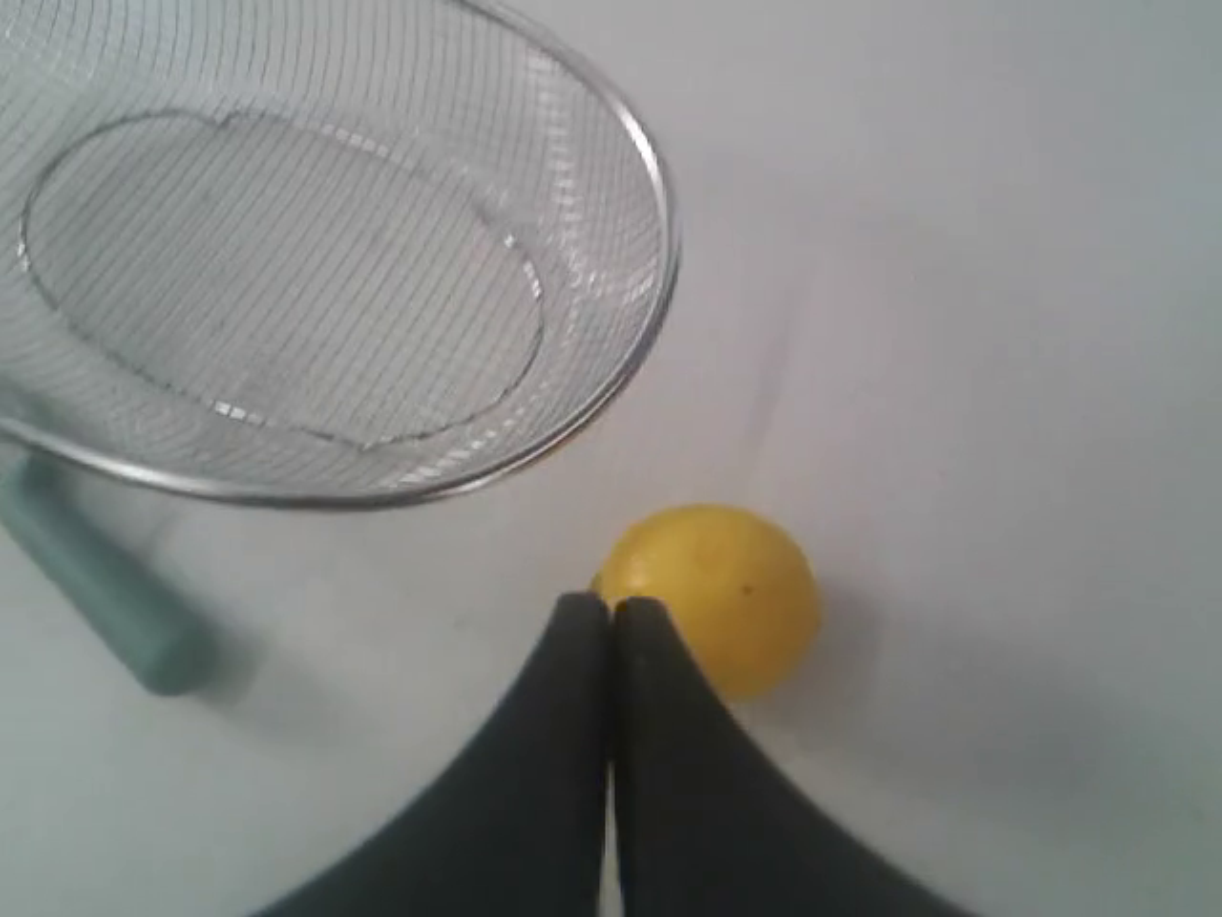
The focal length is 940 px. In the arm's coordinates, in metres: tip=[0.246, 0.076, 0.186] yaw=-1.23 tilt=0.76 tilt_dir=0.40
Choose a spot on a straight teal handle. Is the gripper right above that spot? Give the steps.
Straight teal handle: at (149, 629)
Where the gripper would land: (627, 762)
Gap right in the image ≈ -0.146 m
Gap up in the image ≈ 0.036 m
Image right, in the arm's axes = (cos(yaw), sin(yaw)) = (cos(-1.23), sin(-1.23)) = (0.334, -0.942)
Image up, in the arm's axes = (-sin(yaw), cos(yaw)) = (0.942, 0.334)
Move = gap right * image right + gap up * image up = -0.146 * (0.334, -0.942) + 0.036 * (0.942, 0.334) = (-0.015, 0.150) m
New position = tip + move = (0.246, 0.076) + (-0.015, 0.150) = (0.231, 0.226) m
Length of the move = sqrt((-0.015)^2 + 0.150^2) = 0.151 m
Lined up (within 0.02 m)? 0.151 >= 0.02, so no
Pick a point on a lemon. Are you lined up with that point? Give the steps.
Lemon: at (732, 577)
Where the gripper would land: (627, 762)
Gap right in the image ≈ 0.029 m
Gap up in the image ≈ 0.045 m
Image right, in the arm's axes = (cos(yaw), sin(yaw)) = (cos(-1.23), sin(-1.23)) = (0.334, -0.942)
Image up, in the arm's axes = (-sin(yaw), cos(yaw)) = (0.942, 0.334)
Move = gap right * image right + gap up * image up = 0.029 * (0.334, -0.942) + 0.045 * (0.942, 0.334) = (0.052, -0.012) m
New position = tip + move = (0.246, 0.076) + (0.052, -0.012) = (0.298, 0.064) m
Length of the move = sqrt(0.052^2 + (-0.012)^2) = 0.053 m
Lined up (within 0.02 m)? 0.053 >= 0.02, so no
